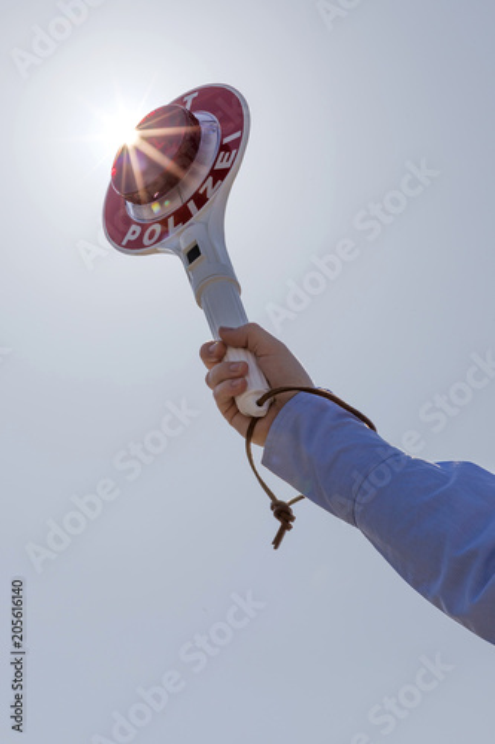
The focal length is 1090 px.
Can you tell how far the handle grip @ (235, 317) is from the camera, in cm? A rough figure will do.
92 cm.
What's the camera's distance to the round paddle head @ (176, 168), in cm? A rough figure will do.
99 cm.
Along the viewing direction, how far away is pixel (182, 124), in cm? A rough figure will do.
100 cm.
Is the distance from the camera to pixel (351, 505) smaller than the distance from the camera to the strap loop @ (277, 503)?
Yes.
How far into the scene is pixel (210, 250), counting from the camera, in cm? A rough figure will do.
97 cm.
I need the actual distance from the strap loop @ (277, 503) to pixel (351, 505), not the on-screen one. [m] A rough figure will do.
0.13 m.
